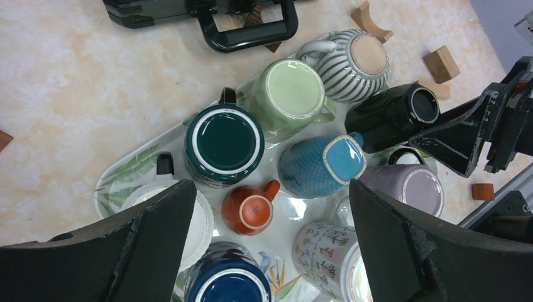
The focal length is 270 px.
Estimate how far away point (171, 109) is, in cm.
35.5
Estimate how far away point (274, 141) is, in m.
0.376
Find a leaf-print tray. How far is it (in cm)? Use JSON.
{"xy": [132, 172], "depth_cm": 32.5}
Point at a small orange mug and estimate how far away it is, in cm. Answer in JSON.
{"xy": [247, 204], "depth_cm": 30.4}
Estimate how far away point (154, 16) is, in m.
0.333
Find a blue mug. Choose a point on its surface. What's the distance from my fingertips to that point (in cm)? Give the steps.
Where the fingertips would meet: at (270, 186), depth ~ 14.9 cm
Blue mug: at (320, 163), depth ~ 29.4 cm
Forward = object depth - fingertip depth = 29.4 - 14.9 = 14.5 cm
Right of the fingertips ~ 5.4 cm
Down from the fingertips ~ -0.6 cm
Distance = sqrt(forward**2 + right**2 + down**2) = sqrt(14.5**2 + 5.4**2 + (-0.6)**2) = 15.5 cm
